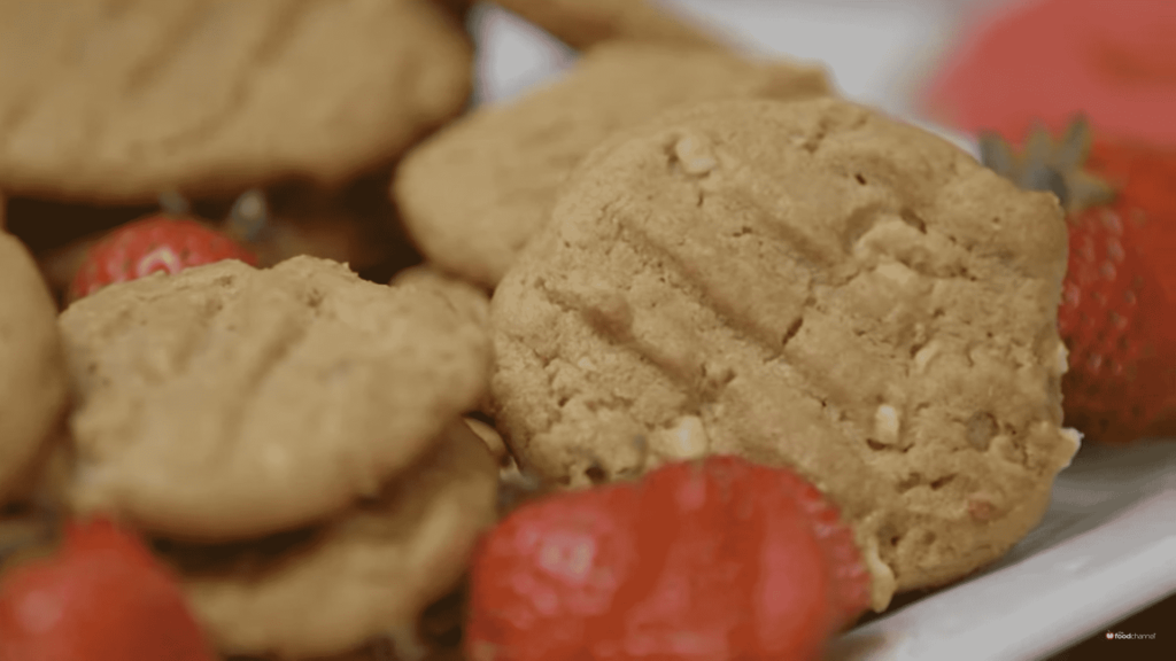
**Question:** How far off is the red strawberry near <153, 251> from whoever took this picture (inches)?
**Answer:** 8.7 in.

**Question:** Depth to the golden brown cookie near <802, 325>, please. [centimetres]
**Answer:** 19.7 cm.

